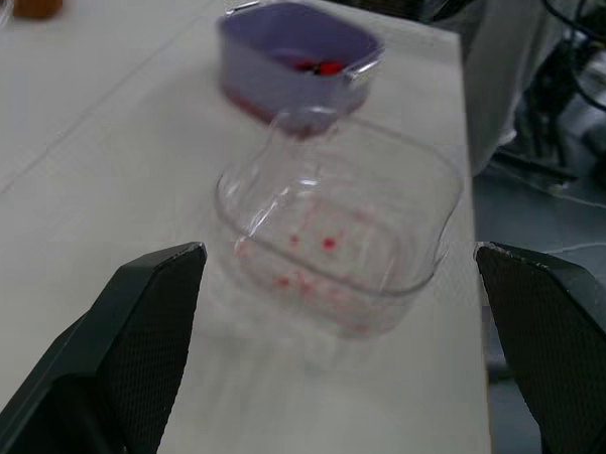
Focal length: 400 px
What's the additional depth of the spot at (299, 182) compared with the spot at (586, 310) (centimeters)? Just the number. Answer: 28.4
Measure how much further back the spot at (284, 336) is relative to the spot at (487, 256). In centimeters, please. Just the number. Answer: 15.6
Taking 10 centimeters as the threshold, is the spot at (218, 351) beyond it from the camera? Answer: yes
